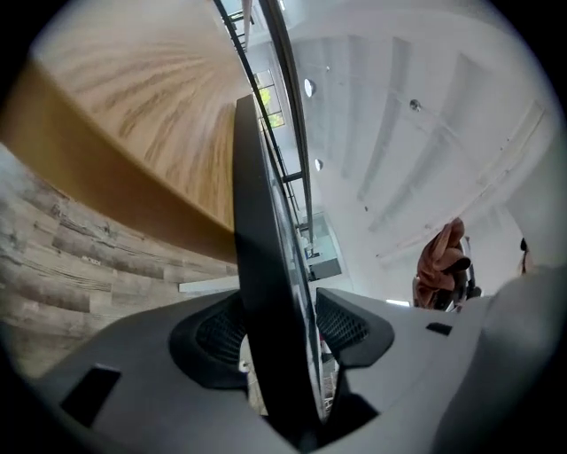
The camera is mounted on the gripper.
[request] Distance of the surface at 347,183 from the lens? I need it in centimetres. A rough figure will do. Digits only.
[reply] 611
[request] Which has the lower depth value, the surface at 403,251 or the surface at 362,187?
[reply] surface at 403,251
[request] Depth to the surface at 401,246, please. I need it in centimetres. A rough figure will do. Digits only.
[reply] 331
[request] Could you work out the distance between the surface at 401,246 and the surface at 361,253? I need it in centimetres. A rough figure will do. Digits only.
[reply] 217
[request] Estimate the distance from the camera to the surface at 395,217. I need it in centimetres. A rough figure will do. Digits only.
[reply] 353
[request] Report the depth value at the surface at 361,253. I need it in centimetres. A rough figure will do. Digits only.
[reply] 539
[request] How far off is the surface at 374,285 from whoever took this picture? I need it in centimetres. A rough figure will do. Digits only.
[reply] 488
